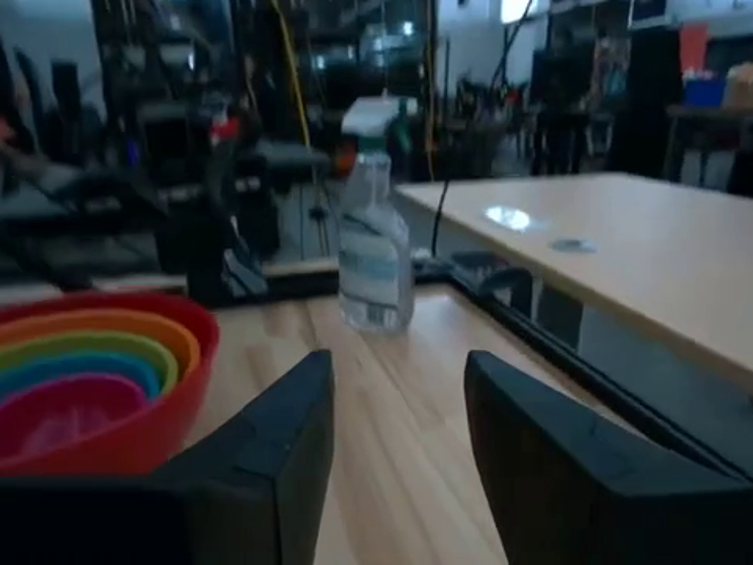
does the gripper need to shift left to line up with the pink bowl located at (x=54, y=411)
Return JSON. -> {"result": true}
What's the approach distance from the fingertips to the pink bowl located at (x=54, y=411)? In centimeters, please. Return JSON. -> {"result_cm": 24.9}
